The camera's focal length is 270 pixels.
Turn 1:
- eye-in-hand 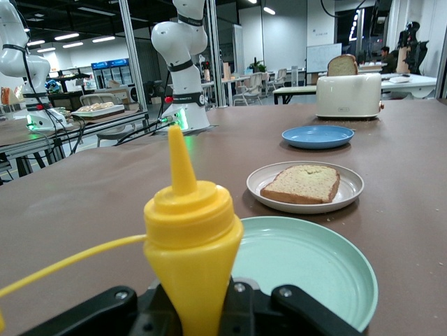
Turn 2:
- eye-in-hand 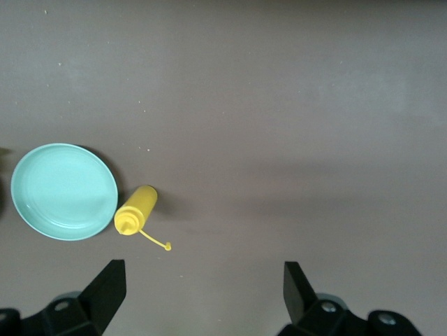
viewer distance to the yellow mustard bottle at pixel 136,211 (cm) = 43
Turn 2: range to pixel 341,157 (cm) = 59
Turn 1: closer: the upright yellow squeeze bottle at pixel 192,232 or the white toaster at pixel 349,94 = upright yellow squeeze bottle
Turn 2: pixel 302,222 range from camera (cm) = 61
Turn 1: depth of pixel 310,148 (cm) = 73
